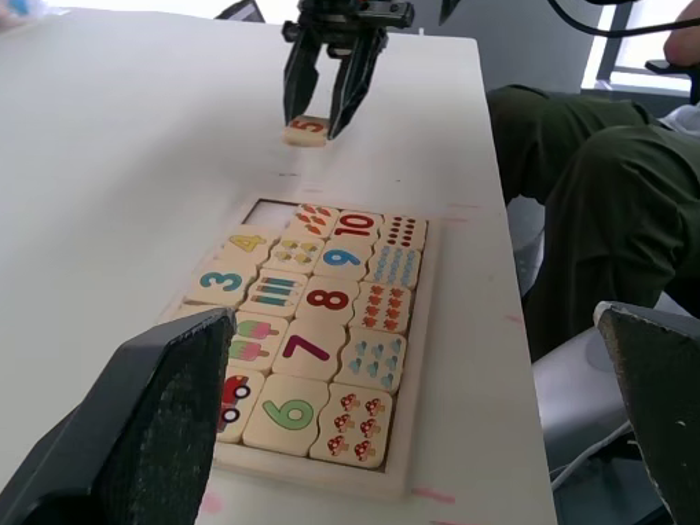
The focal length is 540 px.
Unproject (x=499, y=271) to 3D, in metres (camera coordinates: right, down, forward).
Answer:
(0.088, 0.005, 0.314)

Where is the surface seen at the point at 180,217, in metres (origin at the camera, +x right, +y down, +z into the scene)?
(-0.106, -0.028, 0.345)

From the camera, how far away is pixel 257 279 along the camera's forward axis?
0.294 metres

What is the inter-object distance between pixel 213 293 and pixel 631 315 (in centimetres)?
22.4

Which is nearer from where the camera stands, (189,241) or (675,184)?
(189,241)

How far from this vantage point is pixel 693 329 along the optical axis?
78 mm

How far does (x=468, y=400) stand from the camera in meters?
0.235

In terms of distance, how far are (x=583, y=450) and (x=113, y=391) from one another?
48.3 centimetres

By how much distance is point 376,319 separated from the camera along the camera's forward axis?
0.269 metres

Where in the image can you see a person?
(615, 184)

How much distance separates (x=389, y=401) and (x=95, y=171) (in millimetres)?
283

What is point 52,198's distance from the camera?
35.7 centimetres

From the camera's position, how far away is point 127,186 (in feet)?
1.231

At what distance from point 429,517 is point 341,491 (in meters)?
0.033

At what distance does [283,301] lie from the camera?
0.279 meters

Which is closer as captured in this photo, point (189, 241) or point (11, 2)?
point (189, 241)

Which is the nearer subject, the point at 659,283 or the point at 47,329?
the point at 47,329

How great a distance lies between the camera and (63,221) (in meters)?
0.334
